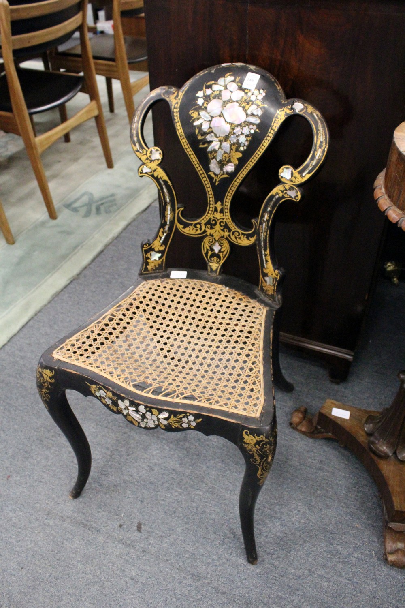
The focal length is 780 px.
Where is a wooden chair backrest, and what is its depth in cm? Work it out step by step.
Location: (224, 160)
Opposite edges: (209, 271), (240, 63)
Apparent span = √((240 - 209)² + (271 - 63)²) = 210 px
Real span ≈ 46.3 cm
Distance from the camera = focal length × real span / apparent span = 780 × 46.3 / 210 = 172.0 cm
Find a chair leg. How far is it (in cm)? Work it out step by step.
Location: (254, 480)
Opposite edges: (248, 560), (260, 429)
Apparent span = √((260 - 248)² + (560 - 429)²) = 132 px
Real span ≈ 26.1 cm
Distance from the camera = focal length × real span / apparent span = 780 × 26.1 / 132 = 154.2 cm
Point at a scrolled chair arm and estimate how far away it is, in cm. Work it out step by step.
Location: (287, 194)
Opposite edges: (261, 290), (311, 106)
Apparent span = √((311 - 261)² + (290 - 106)²) = 191 px
Real span ≈ 40.5 cm
Distance from the camera = focal length × real span / apparent span = 780 × 40.5 / 191 = 165.4 cm
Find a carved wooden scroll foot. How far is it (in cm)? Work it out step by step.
Location: (308, 425)
Opposite edges: (292, 414), (335, 438)
Apparent span = √((335 - 292)² + (438 - 414)²) = 49 px
Real span ≈ 12.6 cm
Distance from the camera = focal length × real span / apparent span = 780 × 12.6 / 49 = 200.6 cm
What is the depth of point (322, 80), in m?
1.704
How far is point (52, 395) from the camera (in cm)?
166.3
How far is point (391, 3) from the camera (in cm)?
156.7
